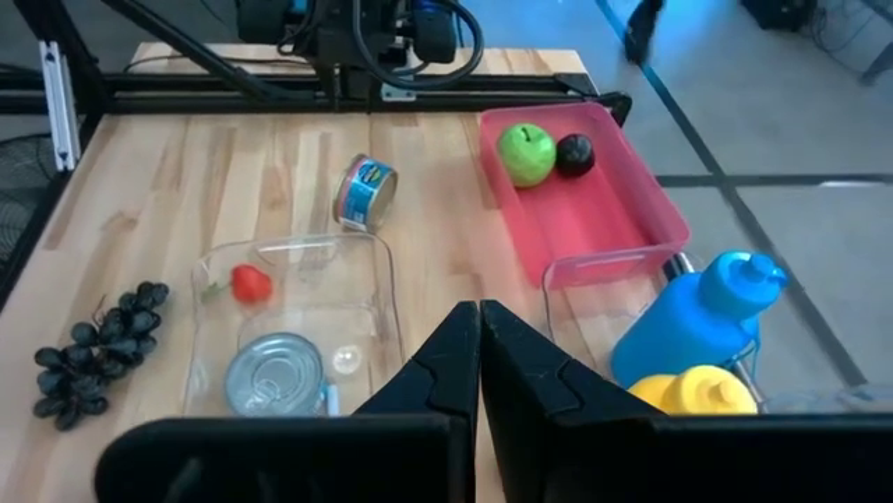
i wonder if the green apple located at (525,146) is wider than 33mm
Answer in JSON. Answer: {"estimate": true}
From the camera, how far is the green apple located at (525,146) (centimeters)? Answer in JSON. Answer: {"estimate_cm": 57.1}
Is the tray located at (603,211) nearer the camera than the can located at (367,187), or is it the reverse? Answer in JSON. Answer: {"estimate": "can"}
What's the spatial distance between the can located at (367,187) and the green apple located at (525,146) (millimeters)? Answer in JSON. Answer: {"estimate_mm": 210}
